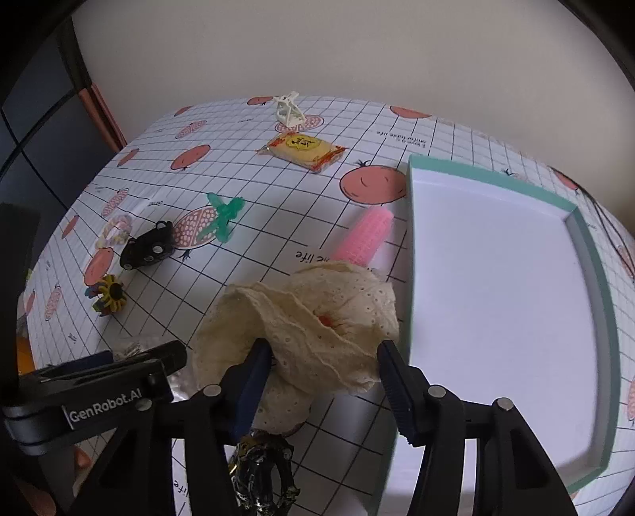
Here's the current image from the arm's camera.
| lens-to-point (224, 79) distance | 17.1 in. |
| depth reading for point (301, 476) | 4.6 in. |
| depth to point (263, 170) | 10.2 in. |
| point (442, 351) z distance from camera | 5.7 in. |
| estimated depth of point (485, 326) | 5.8 in. |
